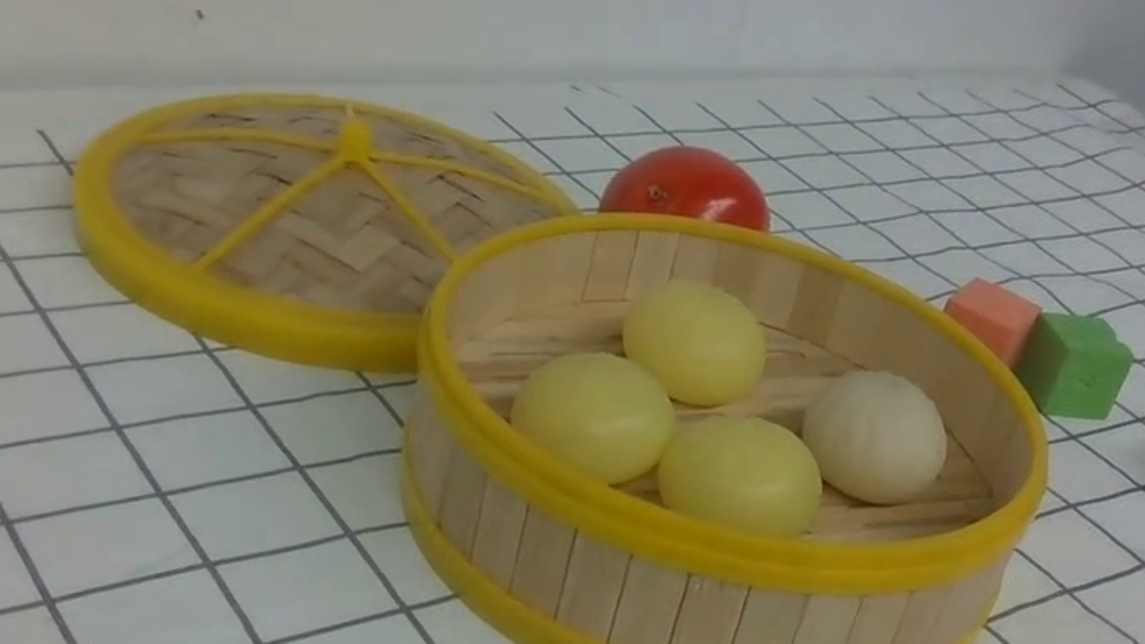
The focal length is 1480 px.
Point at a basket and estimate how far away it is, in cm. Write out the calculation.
Location: (718, 620)
Endpoints: (417, 394), (1015, 544)
Size in the image = √((1015 − 417)² + (544 − 394)²) = 617 px
Real size ≈ 19.5 cm
Depth = focal length × real size ÷ size in the image = 1480 × 19.5 ÷ 617 = 46.8 cm
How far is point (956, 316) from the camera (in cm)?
67.3
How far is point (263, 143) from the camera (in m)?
0.634
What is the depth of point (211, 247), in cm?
57.8
